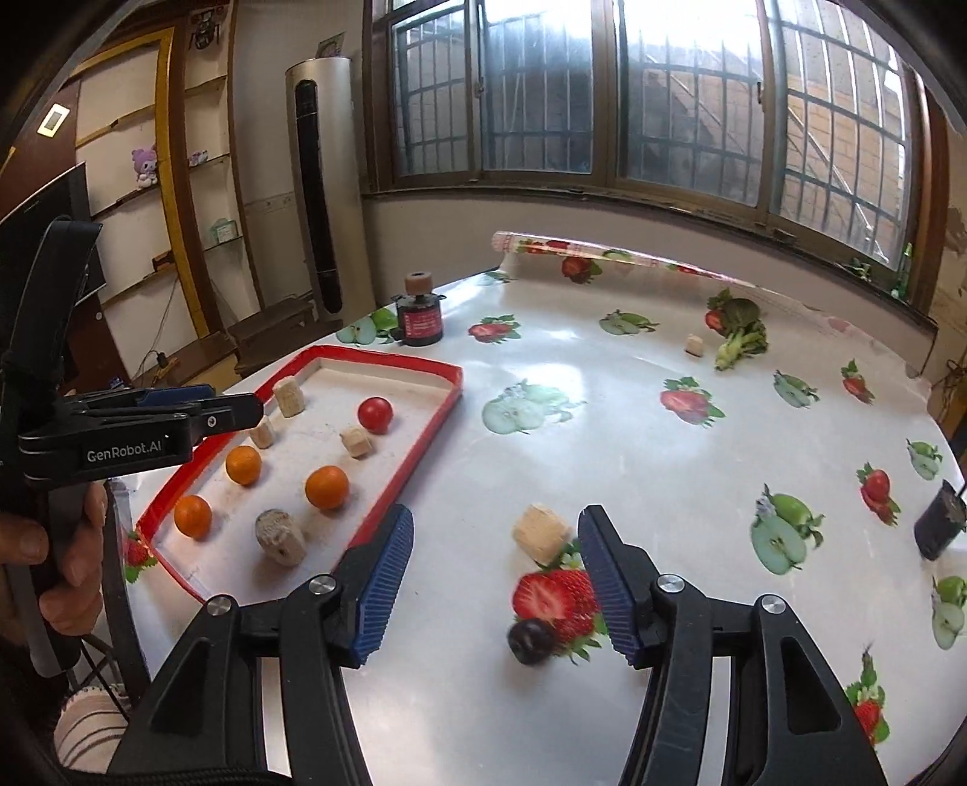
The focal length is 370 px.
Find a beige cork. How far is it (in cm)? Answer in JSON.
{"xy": [541, 534], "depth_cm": 22.0}
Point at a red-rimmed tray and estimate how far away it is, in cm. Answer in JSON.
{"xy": [347, 413], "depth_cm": 35.3}
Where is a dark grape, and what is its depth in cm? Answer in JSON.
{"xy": [530, 643], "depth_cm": 17.0}
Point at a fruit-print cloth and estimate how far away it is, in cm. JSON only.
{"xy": [695, 484], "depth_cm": 27.4}
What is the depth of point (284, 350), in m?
1.10
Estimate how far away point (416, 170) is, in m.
1.83
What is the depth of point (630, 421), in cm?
33.9
